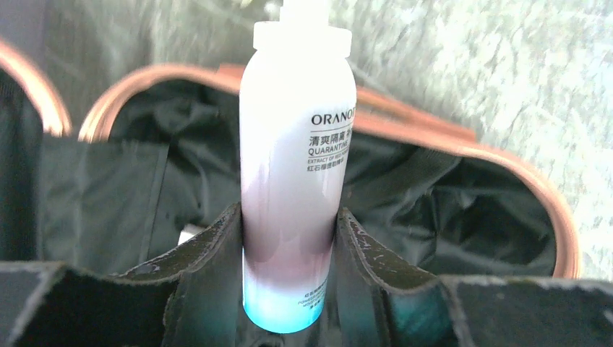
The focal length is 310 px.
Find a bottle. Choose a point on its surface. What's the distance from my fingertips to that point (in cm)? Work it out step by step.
Where the fingertips would meet: pixel (292, 212), depth ≈ 14.9 cm
Bottle: pixel (298, 94), depth ≈ 10.0 cm
Forward = object depth - fingertip depth = 10.0 - 14.9 = -4.9 cm
Right of the fingertips ≈ 0.4 cm
Down from the fingertips ≈ -4.3 cm
Straight-line distance = √(forward² + right² + down²) = √((-4.9)² + 0.4² + (-4.3)²) = 6.5 cm
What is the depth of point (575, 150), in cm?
30.0
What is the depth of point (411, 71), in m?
0.314
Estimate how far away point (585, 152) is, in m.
0.299
